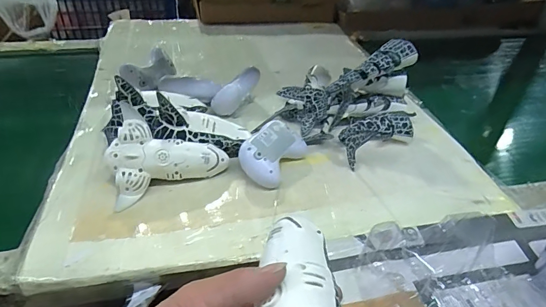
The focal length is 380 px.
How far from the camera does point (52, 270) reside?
41.0 cm

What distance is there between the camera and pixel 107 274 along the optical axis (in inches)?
15.97

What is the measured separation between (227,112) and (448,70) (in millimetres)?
573

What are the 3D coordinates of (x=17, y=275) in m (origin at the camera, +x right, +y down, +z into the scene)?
(-0.268, 0.129, 0.403)

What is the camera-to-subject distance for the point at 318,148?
2.003 ft

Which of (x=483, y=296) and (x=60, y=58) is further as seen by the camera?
(x=60, y=58)

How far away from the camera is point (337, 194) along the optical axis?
523 millimetres

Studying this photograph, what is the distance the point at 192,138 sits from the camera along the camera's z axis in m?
0.549

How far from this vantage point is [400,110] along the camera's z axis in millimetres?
618

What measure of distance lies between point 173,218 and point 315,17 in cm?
84.3

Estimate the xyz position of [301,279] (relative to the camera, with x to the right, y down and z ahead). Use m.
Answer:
(0.018, 0.080, 0.243)

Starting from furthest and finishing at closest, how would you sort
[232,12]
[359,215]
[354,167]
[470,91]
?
[232,12]
[470,91]
[354,167]
[359,215]

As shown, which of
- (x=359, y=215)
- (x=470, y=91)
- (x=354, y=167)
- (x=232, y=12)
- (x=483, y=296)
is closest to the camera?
(x=483, y=296)

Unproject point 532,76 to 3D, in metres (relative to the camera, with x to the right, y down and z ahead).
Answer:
(0.607, -0.180, 0.894)

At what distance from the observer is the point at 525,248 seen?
1.520 feet

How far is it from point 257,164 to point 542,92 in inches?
27.62

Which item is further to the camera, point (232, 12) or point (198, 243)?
point (232, 12)

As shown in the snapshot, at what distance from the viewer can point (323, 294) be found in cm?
24.1

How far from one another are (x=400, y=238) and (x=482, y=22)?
3.224ft

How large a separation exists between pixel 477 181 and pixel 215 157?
1.221 feet

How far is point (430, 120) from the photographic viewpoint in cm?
66.9

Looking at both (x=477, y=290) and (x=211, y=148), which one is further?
(x=211, y=148)

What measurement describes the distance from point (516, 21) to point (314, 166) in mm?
1090
